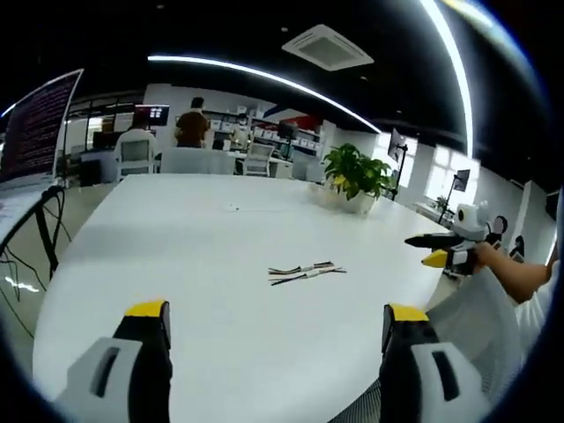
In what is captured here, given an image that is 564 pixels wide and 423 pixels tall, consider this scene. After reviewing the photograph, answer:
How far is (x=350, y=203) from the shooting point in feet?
2.775

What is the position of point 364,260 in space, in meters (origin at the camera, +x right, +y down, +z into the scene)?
(0.229, 0.111, 0.455)

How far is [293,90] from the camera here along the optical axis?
181.80 inches

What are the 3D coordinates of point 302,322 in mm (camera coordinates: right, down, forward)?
(35, 155, 245)

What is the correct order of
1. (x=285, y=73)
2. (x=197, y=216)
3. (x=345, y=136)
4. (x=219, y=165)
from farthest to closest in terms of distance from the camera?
(x=345, y=136)
(x=285, y=73)
(x=219, y=165)
(x=197, y=216)

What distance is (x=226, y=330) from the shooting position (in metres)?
0.206

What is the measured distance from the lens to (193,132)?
6.904ft

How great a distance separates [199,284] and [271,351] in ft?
0.521

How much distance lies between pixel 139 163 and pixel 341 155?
7.151ft

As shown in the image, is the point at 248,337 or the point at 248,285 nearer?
the point at 248,337

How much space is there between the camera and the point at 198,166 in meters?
1.068

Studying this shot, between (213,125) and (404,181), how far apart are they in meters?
6.116

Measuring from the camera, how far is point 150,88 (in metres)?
3.358

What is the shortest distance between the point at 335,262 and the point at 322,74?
419.3 centimetres

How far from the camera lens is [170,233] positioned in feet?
1.270

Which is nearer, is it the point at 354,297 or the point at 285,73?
the point at 354,297

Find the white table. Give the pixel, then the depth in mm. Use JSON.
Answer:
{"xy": [194, 230], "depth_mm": 429}

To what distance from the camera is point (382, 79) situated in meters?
2.305

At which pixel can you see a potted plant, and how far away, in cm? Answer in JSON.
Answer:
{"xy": [355, 176], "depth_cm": 78.8}
